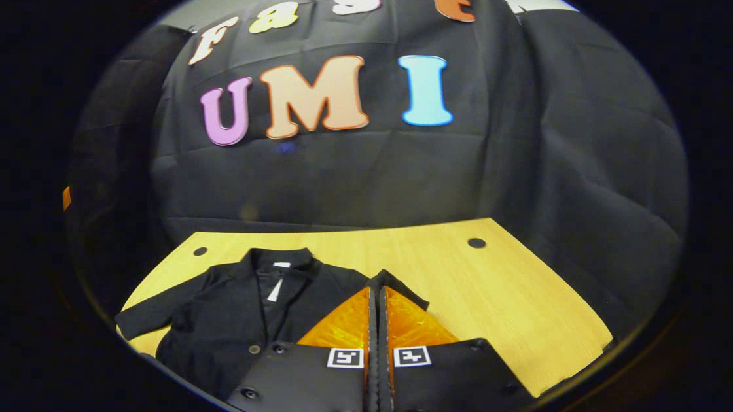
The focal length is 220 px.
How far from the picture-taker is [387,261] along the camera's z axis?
1.671ft

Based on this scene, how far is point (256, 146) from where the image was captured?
28.11 inches

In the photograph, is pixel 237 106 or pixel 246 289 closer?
pixel 246 289

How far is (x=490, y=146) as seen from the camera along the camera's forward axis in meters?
0.640

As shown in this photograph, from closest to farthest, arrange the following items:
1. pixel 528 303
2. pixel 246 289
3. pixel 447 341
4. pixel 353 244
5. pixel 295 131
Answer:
pixel 447 341 → pixel 528 303 → pixel 246 289 → pixel 353 244 → pixel 295 131

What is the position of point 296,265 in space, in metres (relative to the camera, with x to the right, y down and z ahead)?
(-0.161, 0.152, 0.455)

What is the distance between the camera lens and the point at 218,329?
0.266 meters

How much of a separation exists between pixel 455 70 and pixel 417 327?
807mm

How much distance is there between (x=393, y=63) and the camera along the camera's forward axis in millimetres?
572

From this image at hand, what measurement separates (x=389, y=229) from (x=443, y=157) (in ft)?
1.072

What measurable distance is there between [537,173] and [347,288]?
842 millimetres

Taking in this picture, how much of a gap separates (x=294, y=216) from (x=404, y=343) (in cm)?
80.1

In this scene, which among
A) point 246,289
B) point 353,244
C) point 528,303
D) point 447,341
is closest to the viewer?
point 447,341

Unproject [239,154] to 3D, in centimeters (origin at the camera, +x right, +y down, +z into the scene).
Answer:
(-50.2, -23.9, 72.5)

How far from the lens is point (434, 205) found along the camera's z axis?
0.738 metres

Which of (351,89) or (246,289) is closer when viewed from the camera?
(246,289)

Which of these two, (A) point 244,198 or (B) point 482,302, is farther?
(A) point 244,198

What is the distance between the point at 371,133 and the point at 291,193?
383 millimetres

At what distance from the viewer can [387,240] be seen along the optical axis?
609 mm

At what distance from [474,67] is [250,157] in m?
0.911

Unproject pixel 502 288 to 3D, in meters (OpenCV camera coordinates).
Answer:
(0.281, 0.189, 0.352)

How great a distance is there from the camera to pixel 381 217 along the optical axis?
783mm

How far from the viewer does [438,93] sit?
0.598 m
